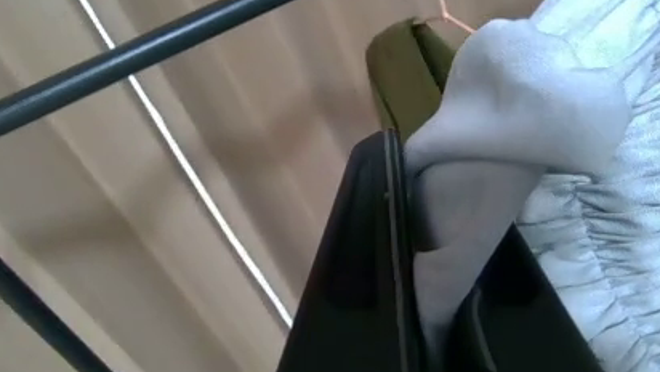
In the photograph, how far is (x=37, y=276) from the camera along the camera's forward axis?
0.68m

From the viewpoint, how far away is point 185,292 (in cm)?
76.6

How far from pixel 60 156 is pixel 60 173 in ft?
0.07

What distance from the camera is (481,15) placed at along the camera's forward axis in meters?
0.70

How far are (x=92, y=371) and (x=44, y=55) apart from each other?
323 mm

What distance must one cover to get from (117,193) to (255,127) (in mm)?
187

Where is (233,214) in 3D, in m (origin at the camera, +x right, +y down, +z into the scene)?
(-0.130, 0.038, 0.728)

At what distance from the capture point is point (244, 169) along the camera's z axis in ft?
2.29

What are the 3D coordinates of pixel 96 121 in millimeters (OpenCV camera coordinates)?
(-264, -75, 612)

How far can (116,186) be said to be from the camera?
659mm

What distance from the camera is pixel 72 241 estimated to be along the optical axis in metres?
0.68

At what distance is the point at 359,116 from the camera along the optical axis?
0.73 m

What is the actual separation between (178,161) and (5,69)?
20.2 cm

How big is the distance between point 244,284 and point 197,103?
0.29 m

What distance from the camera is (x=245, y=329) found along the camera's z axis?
837 mm

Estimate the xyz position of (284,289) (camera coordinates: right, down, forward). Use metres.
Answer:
(-0.068, 0.161, 0.826)

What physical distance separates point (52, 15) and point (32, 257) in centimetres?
30.1

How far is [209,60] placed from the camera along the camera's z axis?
0.62 meters
